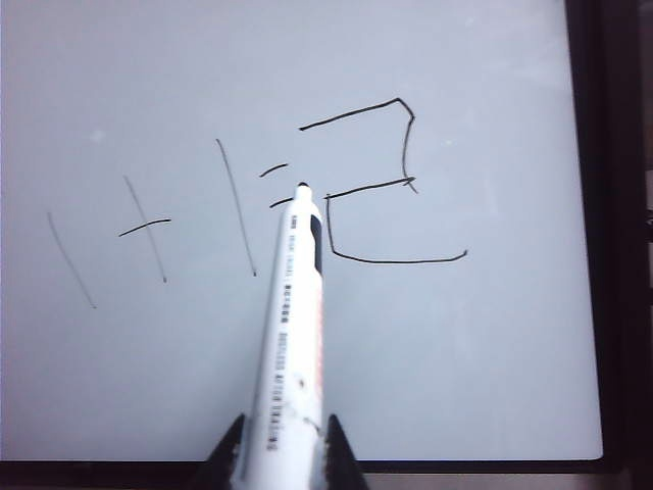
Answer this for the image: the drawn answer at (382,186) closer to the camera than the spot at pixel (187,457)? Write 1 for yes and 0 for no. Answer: 1
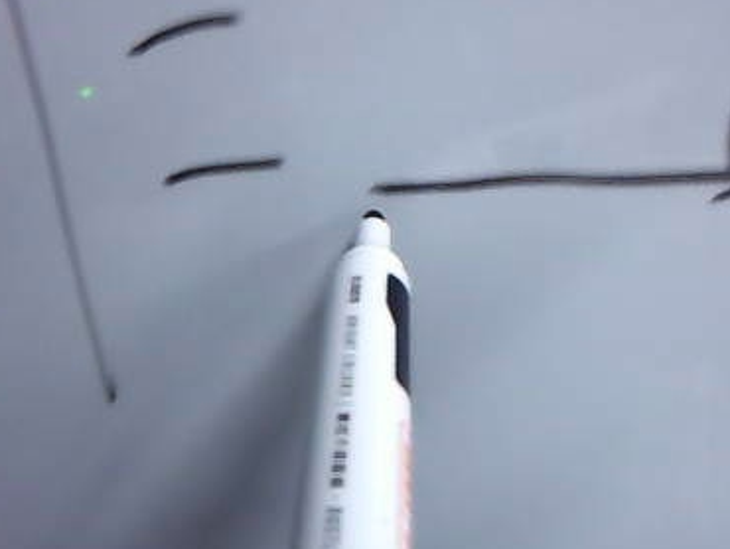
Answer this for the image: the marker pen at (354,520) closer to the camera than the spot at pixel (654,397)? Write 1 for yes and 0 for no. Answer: 1
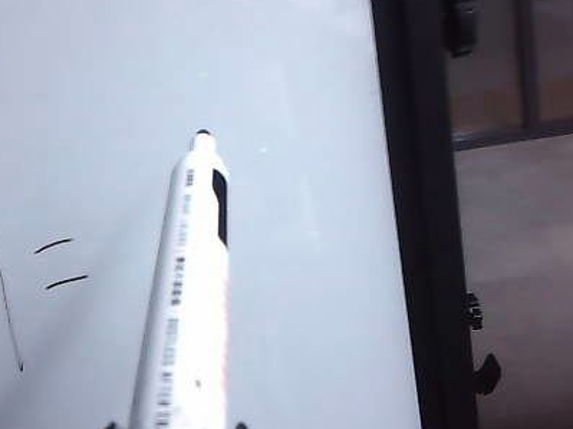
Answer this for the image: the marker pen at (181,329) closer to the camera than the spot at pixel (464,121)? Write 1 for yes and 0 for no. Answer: 1
